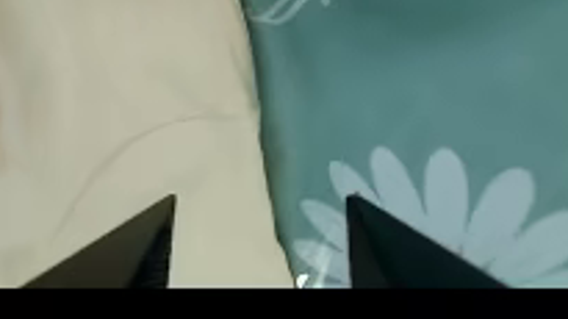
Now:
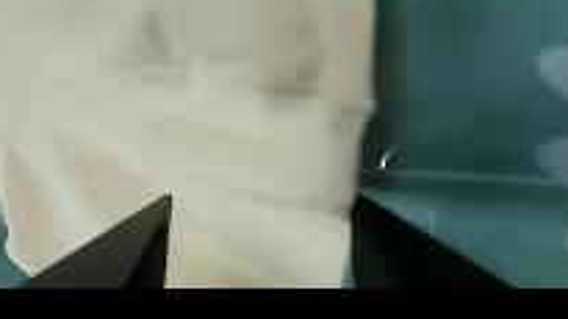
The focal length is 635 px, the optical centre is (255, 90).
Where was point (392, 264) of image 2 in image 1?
on the gripper
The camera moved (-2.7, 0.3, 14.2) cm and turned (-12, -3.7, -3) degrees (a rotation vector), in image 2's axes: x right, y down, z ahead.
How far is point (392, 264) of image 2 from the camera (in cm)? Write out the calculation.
Same point in image 1: it moves with the camera, so can't triangulate
Depth ≈ 15.5 cm
